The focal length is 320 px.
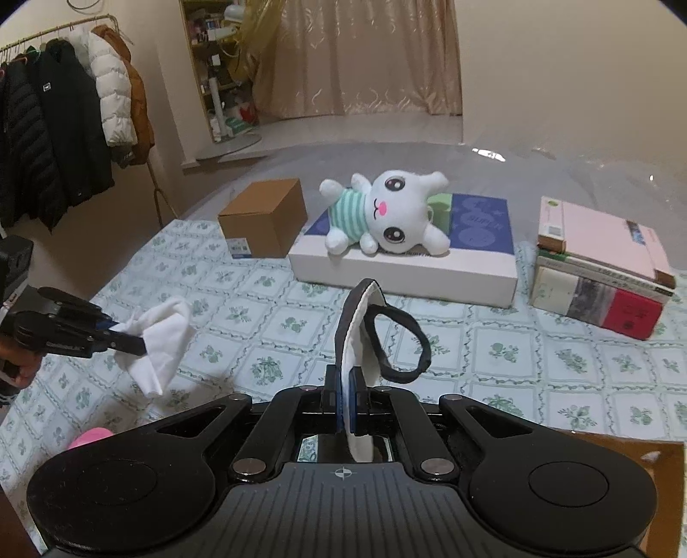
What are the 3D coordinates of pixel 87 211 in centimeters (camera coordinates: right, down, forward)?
(-115.6, -38.7, 108.3)

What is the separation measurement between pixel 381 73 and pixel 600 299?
1.826 metres

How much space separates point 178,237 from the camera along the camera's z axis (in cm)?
74.9

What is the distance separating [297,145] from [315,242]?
40.59 inches

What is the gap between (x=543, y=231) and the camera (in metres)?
0.388

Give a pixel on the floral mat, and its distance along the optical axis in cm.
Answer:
(536, 361), 35.0 cm

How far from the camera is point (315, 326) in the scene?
46.4cm

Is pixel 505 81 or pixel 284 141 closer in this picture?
pixel 505 81

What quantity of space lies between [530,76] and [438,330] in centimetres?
105.9

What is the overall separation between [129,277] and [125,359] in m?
0.474

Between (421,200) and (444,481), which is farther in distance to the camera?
(421,200)

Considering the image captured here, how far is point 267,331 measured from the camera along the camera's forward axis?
0.468m

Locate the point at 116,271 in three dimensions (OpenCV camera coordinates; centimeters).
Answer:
(-113.5, -12.9, 132.1)

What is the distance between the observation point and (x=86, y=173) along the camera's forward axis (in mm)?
760

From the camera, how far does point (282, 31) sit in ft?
5.015

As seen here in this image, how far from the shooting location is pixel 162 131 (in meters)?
1.363

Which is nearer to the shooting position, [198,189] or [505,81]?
[505,81]

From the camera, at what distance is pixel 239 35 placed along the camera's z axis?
1.194 meters
